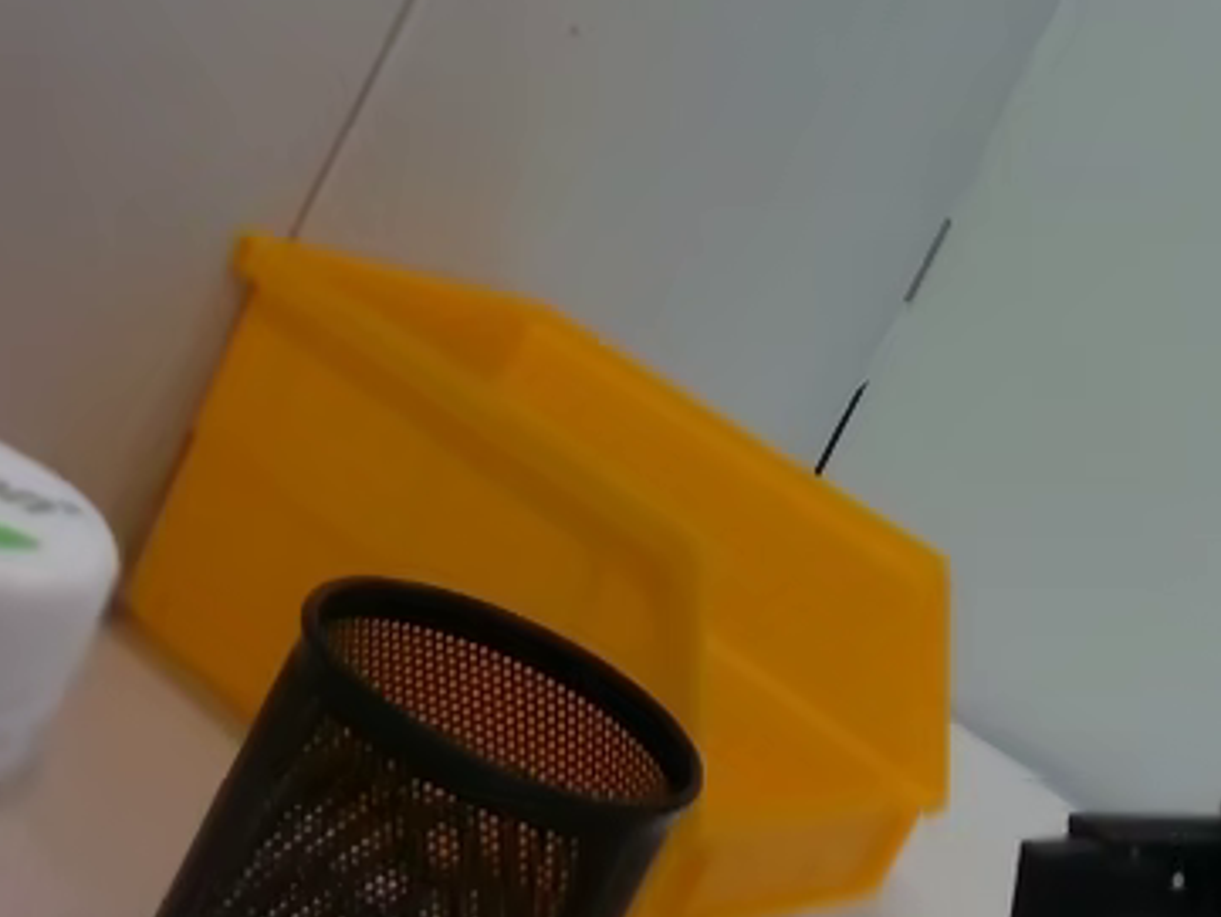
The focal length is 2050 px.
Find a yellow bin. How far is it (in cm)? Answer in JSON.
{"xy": [400, 424], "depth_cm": 56.1}
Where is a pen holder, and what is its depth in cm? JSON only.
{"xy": [454, 796], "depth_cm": 36.1}
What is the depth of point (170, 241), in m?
0.560
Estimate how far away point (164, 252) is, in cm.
55.9
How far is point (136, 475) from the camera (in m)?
0.590
